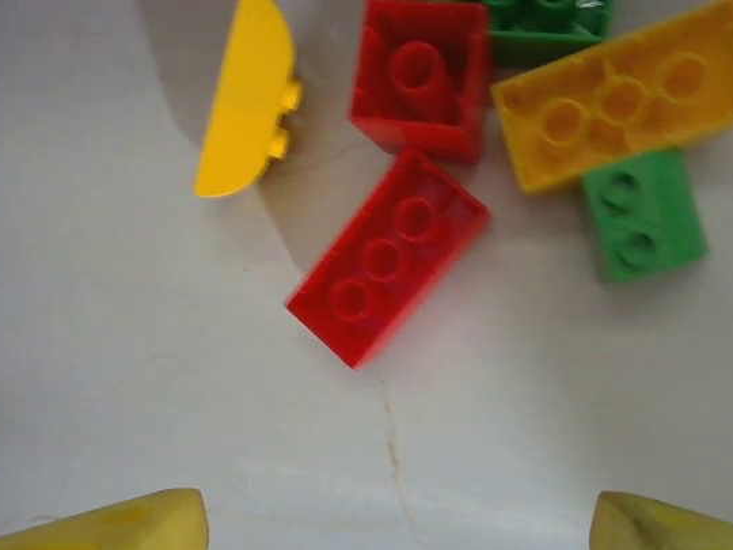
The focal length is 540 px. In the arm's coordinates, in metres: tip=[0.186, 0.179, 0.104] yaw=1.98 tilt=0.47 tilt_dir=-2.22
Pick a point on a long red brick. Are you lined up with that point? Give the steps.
Long red brick: pixel (387, 258)
Where the gripper would land: (464, 409)
Offset right in the picture ≈ -0.022 m
Offset up in the picture ≈ 0.051 m
Picture right, in the arm's axes = (cos(yaw), sin(yaw)) = (cos(1.98), sin(1.98)) = (-0.398, 0.917)
Picture up, in the arm's axes = (-sin(yaw), cos(yaw)) = (-0.917, -0.398)
Move = offset right × picture right + offset up × picture up = -0.022 × (-0.398, 0.917) + 0.051 × (-0.917, -0.398) = (-0.038, -0.040) m
Target = tip + move = (0.186, 0.179) + (-0.038, -0.040) = (0.148, 0.139) m
Length of the move = √((-0.038)² + (-0.040)²) = 0.055 m
Lined up (within 0.02 m)? 0.055 ≥ 0.02, so no
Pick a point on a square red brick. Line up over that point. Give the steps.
Square red brick: pixel (418, 76)
Where the gripper would land: (464, 409)
Offset right in the picture ≈ -0.009 m
Offset up in the picture ≈ 0.099 m
Picture right, in the arm's axes = (cos(yaw), sin(yaw)) = (cos(1.98), sin(1.98)) = (-0.398, 0.917)
Picture up, in the arm's axes = (-sin(yaw), cos(yaw)) = (-0.917, -0.398)
Move = offset right × picture right + offset up × picture up = -0.009 × (-0.398, 0.917) + 0.099 × (-0.917, -0.398) = (-0.087, -0.048) m
Target = tip + move = (0.186, 0.179) + (-0.087, -0.048) = (0.099, 0.131) m
Length of the move = √((-0.087)² + (-0.048)²) = 0.099 m
Already lined up (within 0.02 m)? 0.099 ≥ 0.02, so no
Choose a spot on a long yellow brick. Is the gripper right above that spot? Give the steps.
Long yellow brick: pixel (626, 94)
Where the gripper would land: (464, 409)
Offset right in the picture ≈ 0.046 m
Offset up in the picture ≈ 0.094 m
Picture right, in the arm's axes = (cos(yaw), sin(yaw)) = (cos(1.98), sin(1.98)) = (-0.398, 0.917)
Picture up, in the arm's axes = (-sin(yaw), cos(yaw)) = (-0.917, -0.398)
Move = offset right × picture right + offset up × picture up = 0.046 × (-0.398, 0.917) + 0.094 × (-0.917, -0.398) = (-0.105, 0.005) m
Target = tip + move = (0.186, 0.179) + (-0.105, 0.005) = (0.081, 0.184) m
Length of the move = √((-0.105)² + 0.005²) = 0.105 m
Lined up (within 0.02 m)? 0.105 ≥ 0.02, so no
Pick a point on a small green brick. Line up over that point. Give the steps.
Small green brick: pixel (644, 217)
Where the gripper would land: (464, 409)
Offset right in the picture ≈ 0.050 m
Offset up in the picture ≈ 0.059 m
Picture right, in the arm's axes = (cos(yaw), sin(yaw)) = (cos(1.98), sin(1.98)) = (-0.398, 0.917)
Picture up, in the arm's axes = (-sin(yaw), cos(yaw)) = (-0.917, -0.398)
Move = offset right × picture right + offset up × picture up = 0.050 × (-0.398, 0.917) + 0.059 × (-0.917, -0.398) = (-0.074, 0.022) m
Target = tip + move = (0.186, 0.179) + (-0.074, 0.022) = (0.112, 0.201) m
Length of the move = √((-0.074)² + 0.022²) = 0.077 m
Already lined up (within 0.02 m)? 0.077 ≥ 0.02, so no
